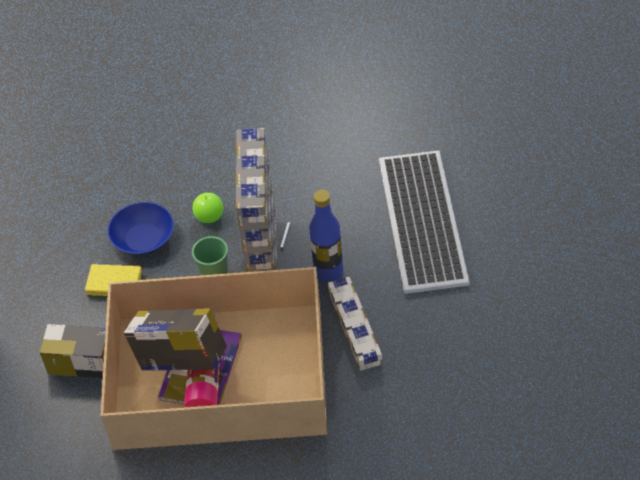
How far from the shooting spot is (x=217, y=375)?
2.639 m

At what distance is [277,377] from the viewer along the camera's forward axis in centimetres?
269.5

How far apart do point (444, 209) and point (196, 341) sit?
0.645 m

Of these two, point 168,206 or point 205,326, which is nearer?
point 205,326

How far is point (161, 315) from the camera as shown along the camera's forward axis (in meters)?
2.623

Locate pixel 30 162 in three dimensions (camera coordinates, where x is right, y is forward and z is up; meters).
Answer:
(-0.634, 3.091, 0.170)

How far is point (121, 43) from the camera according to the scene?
3312 mm

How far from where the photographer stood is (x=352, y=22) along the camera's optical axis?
3309mm

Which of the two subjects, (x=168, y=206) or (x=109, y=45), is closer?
(x=168, y=206)

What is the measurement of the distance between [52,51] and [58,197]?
45.9 cm

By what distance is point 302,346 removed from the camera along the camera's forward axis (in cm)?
273.7

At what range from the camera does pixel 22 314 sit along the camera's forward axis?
283.1 centimetres

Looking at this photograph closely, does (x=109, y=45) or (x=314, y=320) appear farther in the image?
(x=109, y=45)

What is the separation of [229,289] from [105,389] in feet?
1.071

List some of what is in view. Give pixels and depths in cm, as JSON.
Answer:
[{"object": "sponge", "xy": [108, 275], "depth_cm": 284.9}]

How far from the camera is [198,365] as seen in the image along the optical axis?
2.598 meters

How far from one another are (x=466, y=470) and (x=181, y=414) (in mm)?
523

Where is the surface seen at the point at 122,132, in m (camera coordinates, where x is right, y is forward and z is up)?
(-0.438, 3.131, 0.238)
